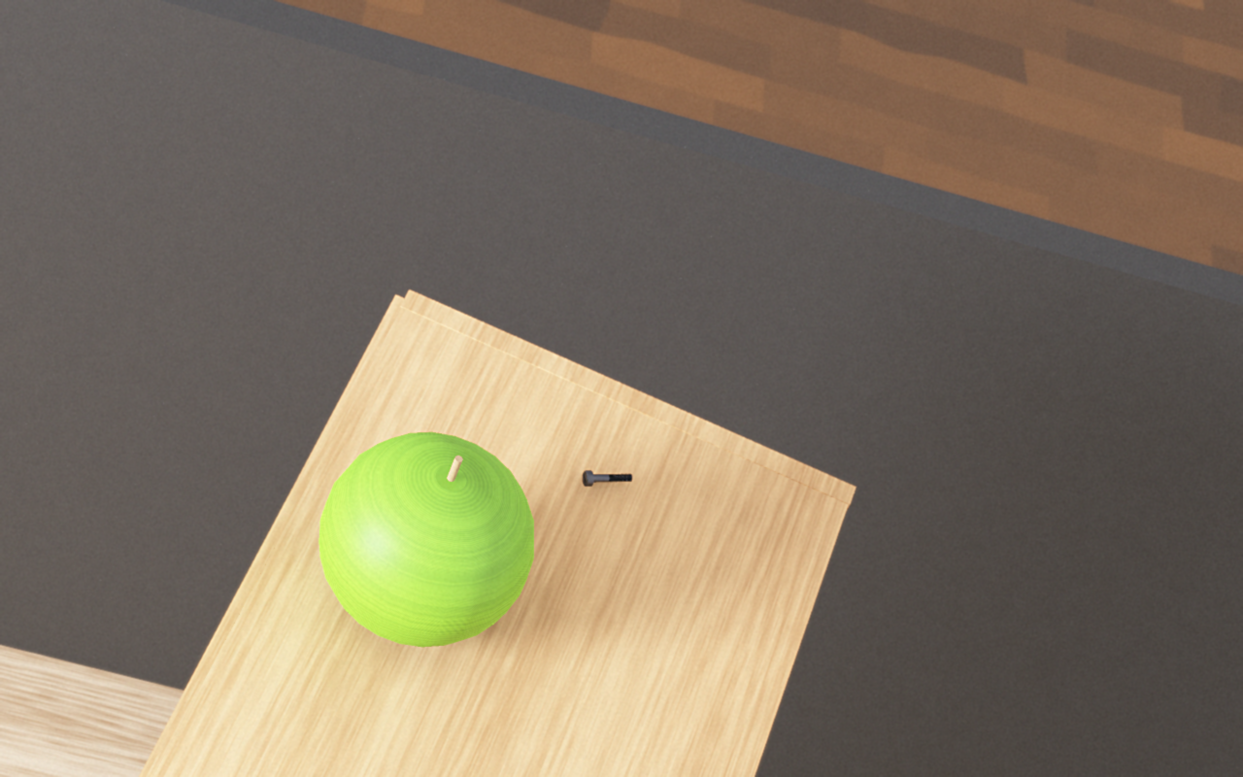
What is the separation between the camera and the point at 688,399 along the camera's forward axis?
1.450 meters

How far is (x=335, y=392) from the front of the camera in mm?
1471

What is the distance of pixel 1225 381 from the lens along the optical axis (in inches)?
55.39

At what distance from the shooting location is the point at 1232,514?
4.838ft

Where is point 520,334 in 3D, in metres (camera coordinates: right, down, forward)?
(-0.048, -0.026, 1.428)

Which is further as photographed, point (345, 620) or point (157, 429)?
point (157, 429)

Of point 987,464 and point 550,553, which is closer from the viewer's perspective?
point 550,553

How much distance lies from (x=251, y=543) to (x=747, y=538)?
55.8cm

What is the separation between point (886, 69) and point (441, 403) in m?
2.326

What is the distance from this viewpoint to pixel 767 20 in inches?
130.85

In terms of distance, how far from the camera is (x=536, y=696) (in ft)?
3.240

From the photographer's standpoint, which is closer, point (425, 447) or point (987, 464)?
point (425, 447)

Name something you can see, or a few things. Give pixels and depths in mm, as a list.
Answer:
- bolt [603,478]: 1051 mm

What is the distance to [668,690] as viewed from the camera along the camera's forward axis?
3.297ft

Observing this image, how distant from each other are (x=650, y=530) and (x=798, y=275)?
35.7cm

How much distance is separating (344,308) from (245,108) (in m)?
0.129

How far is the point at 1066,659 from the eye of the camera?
1570 millimetres

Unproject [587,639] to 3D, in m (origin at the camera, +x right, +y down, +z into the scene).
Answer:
(-0.012, 0.084, 1.009)
